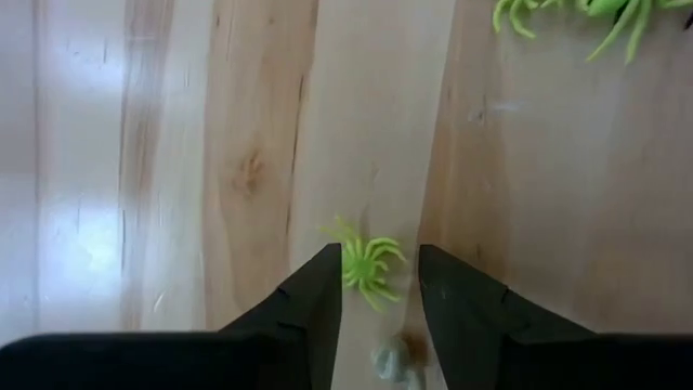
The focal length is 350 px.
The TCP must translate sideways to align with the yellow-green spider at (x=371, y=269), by 3 millimeters to the left.
